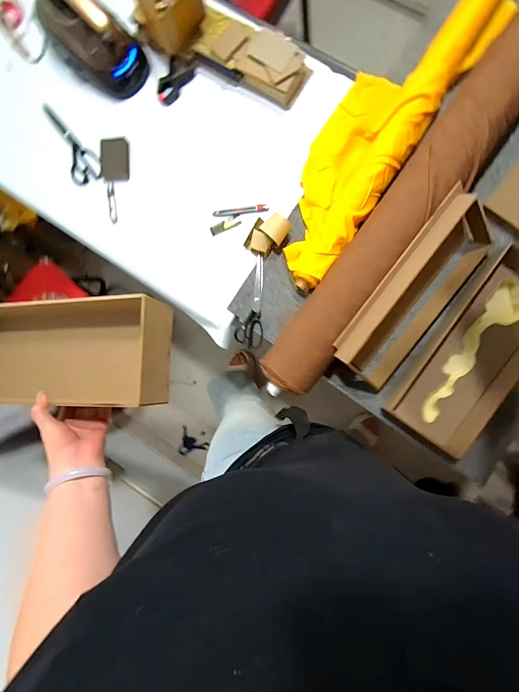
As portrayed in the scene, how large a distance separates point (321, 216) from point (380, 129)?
23.8 cm

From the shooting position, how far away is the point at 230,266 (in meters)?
0.782

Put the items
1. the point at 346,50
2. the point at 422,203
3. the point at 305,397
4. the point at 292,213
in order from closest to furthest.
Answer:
1. the point at 422,203
2. the point at 292,213
3. the point at 305,397
4. the point at 346,50

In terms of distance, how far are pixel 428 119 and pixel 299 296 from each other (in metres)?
0.489

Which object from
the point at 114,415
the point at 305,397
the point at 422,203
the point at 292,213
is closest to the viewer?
the point at 422,203

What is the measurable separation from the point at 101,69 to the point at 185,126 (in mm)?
237

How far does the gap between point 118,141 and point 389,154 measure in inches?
26.14

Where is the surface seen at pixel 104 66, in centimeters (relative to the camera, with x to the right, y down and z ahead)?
(-38.2, -68.9, 76.1)

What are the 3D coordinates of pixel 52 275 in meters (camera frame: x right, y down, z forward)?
(-0.773, -0.263, 1.149)

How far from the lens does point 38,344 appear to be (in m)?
0.735

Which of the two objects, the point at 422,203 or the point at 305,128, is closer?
the point at 422,203

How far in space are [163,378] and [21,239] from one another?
1577 millimetres

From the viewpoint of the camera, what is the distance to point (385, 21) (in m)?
1.519

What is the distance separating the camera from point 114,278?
156.9 cm

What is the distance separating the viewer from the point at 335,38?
5.392 feet

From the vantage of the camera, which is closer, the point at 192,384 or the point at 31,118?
the point at 31,118

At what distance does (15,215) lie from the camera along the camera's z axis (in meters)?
1.358

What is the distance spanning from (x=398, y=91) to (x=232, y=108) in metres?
0.400

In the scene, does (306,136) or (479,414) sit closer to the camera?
(479,414)

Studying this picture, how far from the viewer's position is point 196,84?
2.540 feet

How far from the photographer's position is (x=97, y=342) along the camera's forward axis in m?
0.840

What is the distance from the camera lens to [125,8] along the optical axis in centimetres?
76.5

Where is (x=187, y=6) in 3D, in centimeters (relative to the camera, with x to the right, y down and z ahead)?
(-15.7, -74.3, 67.5)
